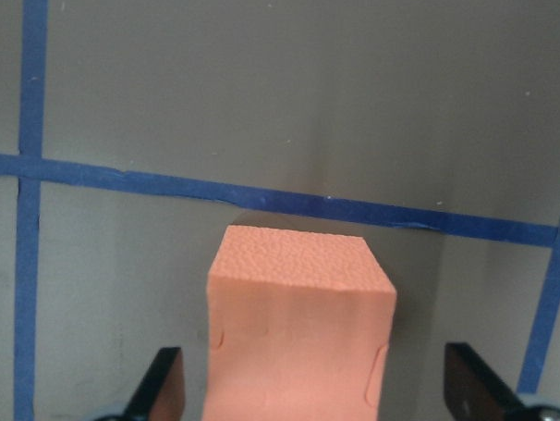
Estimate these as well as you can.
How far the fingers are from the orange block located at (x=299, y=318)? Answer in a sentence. The Euclidean distance from the gripper fingertips to the orange block located at (x=299, y=318) is 36 millimetres.
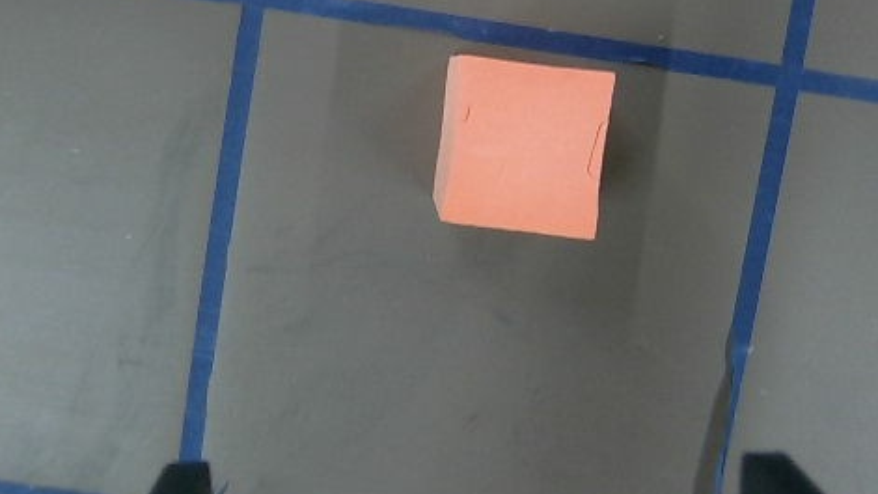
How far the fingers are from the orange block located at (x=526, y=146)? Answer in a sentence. The Euclidean distance from the gripper fingertips to the orange block located at (x=526, y=146) is 174 millimetres.
